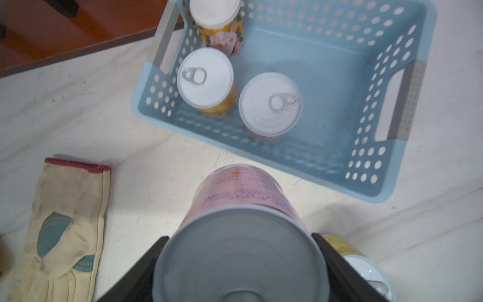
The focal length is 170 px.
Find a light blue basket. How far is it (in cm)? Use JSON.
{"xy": [339, 45], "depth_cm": 26.0}
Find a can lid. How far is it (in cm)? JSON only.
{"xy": [205, 72], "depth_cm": 22.4}
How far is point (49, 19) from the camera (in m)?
0.327
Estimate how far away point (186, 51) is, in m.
0.268
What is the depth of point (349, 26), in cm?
22.8
